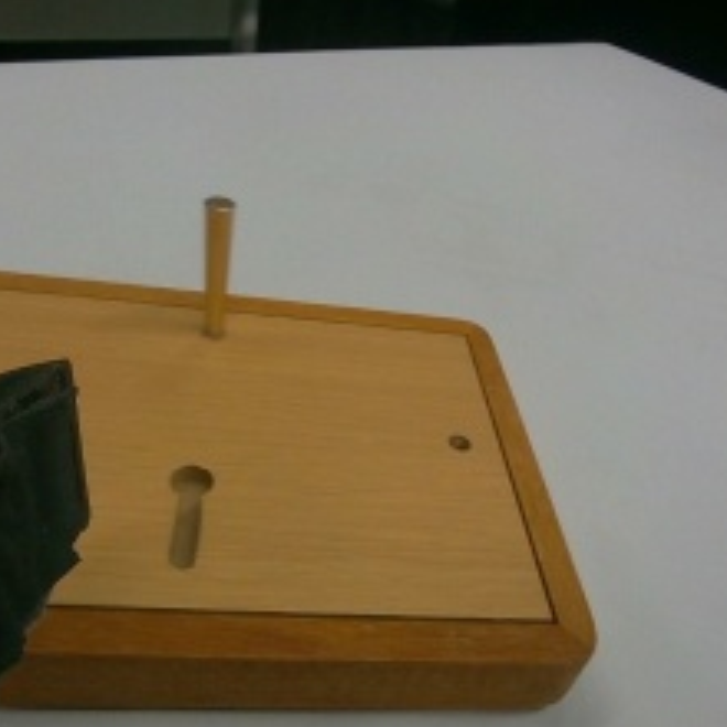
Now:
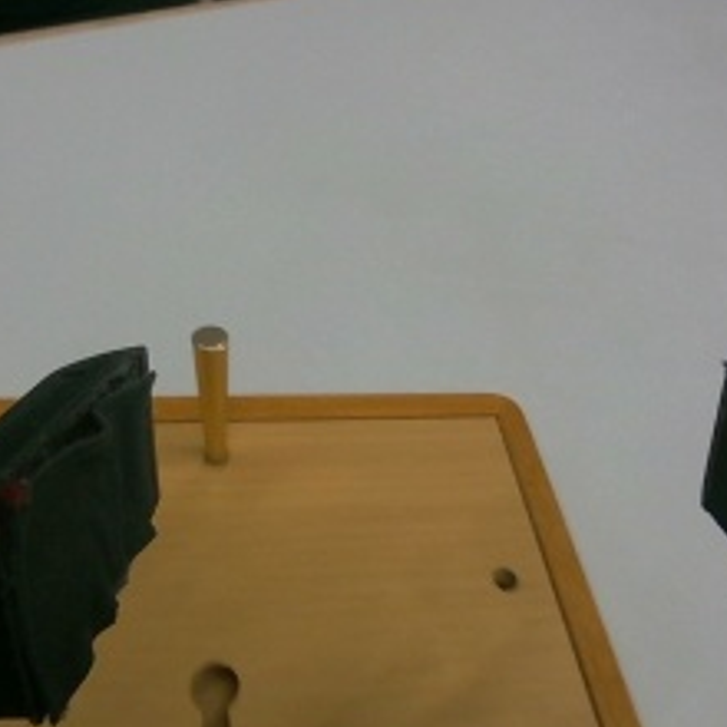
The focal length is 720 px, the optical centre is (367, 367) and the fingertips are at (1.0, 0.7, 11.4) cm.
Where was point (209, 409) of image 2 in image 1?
[211, 299]
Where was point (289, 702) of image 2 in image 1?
[256, 499]
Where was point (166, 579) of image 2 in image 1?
[161, 407]
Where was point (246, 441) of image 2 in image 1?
[241, 326]
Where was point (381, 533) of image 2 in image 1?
[353, 399]
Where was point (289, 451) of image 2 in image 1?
[278, 336]
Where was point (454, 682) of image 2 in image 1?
[405, 504]
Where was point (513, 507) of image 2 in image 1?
[473, 396]
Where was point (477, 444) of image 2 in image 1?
[446, 352]
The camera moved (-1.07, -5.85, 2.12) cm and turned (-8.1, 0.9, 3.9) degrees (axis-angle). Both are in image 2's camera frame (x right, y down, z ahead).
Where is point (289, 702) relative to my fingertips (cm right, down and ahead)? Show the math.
Same point in image 1: (256, 499)
Lens distortion: small
With the camera's turn undone = (256, 499) rotated by (8.1, -0.9, -3.9) degrees = (252, 404)
Shift in y = 404 - 702 = -298 px
Pixels from centre = 404 - 367 = 37 px
Depth = (focal length * move down - pixels from centre * move ahead) / shift = (720 * (-5.85) - 37 * 2.12) / (-298) = (-4212 - 78.44) / (-298) = -4290.44 / (-298) = 14.4 cm
Right of the camera = (x - centre x) * depth / focal length = (289 - 367) * 14.4 / 720 = -1.6 cm
Down from the camera = (y - centre y) * depth / focal length = (702 - 367) * 14.4 / 720 = 6.7 cm
Offset = (right, down, depth) - fingertips = (-1.6, 6.7, 14.4) - (1.0, 0.7, 11.4) = (-2.6, 6.0, 3.0) cm
Is that point where the fingertips would close? no
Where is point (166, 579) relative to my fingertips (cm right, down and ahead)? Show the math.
Same point in image 1: (161, 407)
Lens distortion: small
With the camera's turn undone = (161, 407) rotated by (8.1, -0.9, -3.9) degrees = (148, 319)
Shift in y = 319 - 579 = -260 px
Pixels from centre = 319 - 367 = -48 px
Depth = (focal length * move down - pixels from centre * move ahead) / shift = (720 * (-5.85) - (-48) * 2.12) / (-260) = (-4212 - (-101.76)) / (-260) = -4110.24 / (-260) = 15.8 cm
Right of the camera = (x - centre x) * depth / focal length = (166 - 367) * 15.8 / 720 = -4.4 cm
Down from the camera = (y - centre y) * depth / focal length = (579 - 367) * 15.8 / 720 = 4.7 cm
Offset = (right, down, depth) - fingertips = (-4.4, 4.7, 15.8) - (1.0, 0.7, 11.4) = (-5.4, 4.0, 4.4) cm
Is that point where the fingertips would close? no
